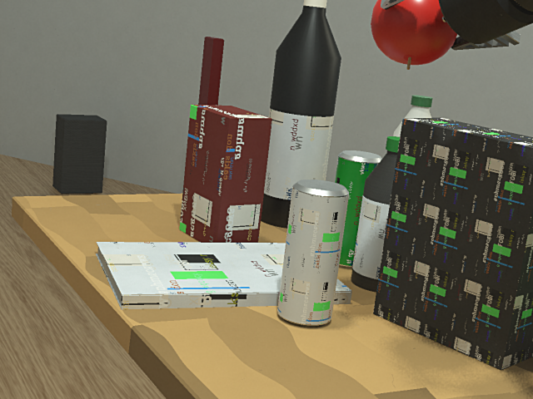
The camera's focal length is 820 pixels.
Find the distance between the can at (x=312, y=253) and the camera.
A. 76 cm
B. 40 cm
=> A. 76 cm
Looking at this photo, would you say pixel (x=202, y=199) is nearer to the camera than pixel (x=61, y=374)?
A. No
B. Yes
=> B. Yes
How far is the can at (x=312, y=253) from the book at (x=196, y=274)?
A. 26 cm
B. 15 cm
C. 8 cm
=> B. 15 cm
